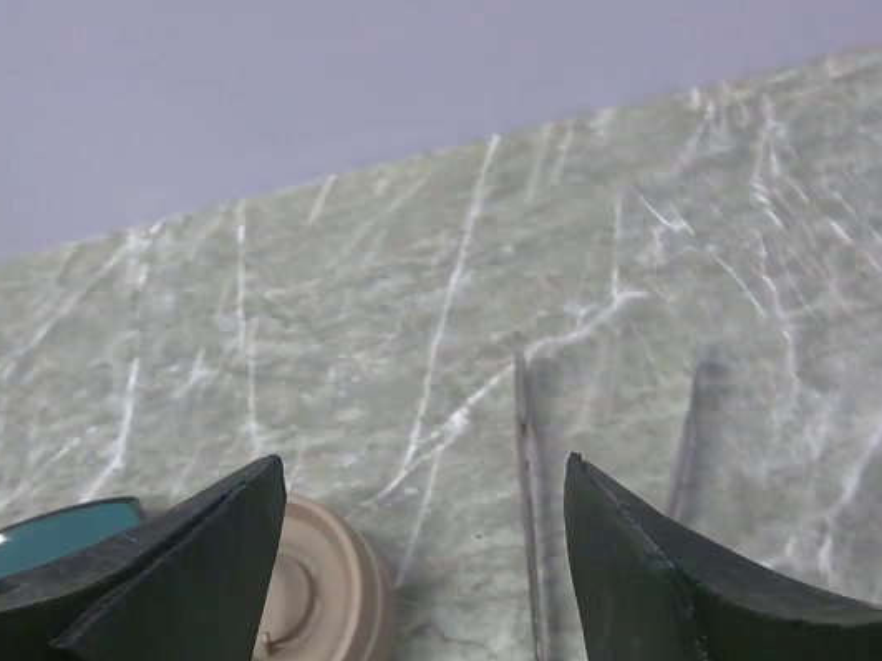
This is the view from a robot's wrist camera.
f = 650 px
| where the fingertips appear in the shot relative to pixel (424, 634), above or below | Above. |
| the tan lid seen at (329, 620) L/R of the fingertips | Left. |
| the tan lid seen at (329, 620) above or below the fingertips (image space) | Below. |
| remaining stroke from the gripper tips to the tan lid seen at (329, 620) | 4 cm. |
